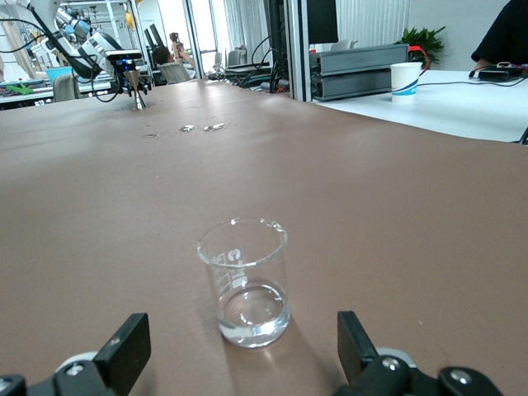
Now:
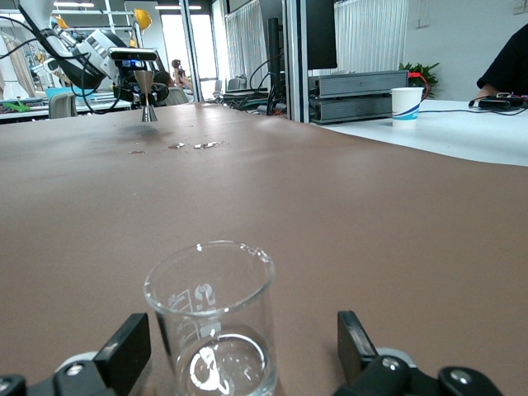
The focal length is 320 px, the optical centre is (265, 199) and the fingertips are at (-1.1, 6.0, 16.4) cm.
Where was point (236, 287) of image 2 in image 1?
[259, 250]
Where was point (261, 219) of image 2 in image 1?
[271, 197]
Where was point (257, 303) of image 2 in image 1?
[276, 262]
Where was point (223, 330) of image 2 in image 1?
[249, 282]
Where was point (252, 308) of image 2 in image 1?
[272, 266]
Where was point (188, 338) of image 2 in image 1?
[224, 288]
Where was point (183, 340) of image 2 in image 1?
[221, 289]
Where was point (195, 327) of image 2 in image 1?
[228, 281]
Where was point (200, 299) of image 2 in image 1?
[232, 260]
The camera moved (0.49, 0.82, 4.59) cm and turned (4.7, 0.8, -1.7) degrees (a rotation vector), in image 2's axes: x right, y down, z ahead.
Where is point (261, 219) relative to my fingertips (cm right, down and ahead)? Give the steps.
Match in image 1: (271, 197)
Lens distortion: small
Without the rotation = (271, 197) rotated by (-4.7, -0.8, 1.7) degrees = (266, 223)
Parallax in x = 266 - 261 = 5 px, too small to triangulate
Depth ~ 29.8 cm
Right of the camera = (x - centre x) * depth / focal length = (261 - 265) * 29.8 / 320 = -0.4 cm
Down from the camera = (y - centre y) * depth / focal length = (219 - 199) * 29.8 / 320 = 1.9 cm
From the fingertips = (right, down, depth) - fingertips = (-0.4, 1.9, 29.8) - (-1.1, 6.0, 16.4) = (0.7, -4.1, 13.4) cm
If I closed now, would that point be between the fingertips? no
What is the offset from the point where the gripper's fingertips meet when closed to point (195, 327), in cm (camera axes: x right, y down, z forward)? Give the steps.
Match in image 1: (228, 281)
Lens distortion: small, but there's too little parallax to triangulate reliably
Depth ~ 15.8 cm
Right of the camera = (x - centre x) * depth / focal length = (195 - 265) * 15.8 / 320 = -3.5 cm
Down from the camera = (y - centre y) * depth / focal length = (327 - 199) * 15.8 / 320 = 6.3 cm
From the fingertips = (right, down, depth) - fingertips = (-3.5, 6.3, 15.8) - (-1.1, 6.0, 16.4) = (-2.4, 0.3, -0.6) cm
If I closed now, would that point be between the fingertips? maybe
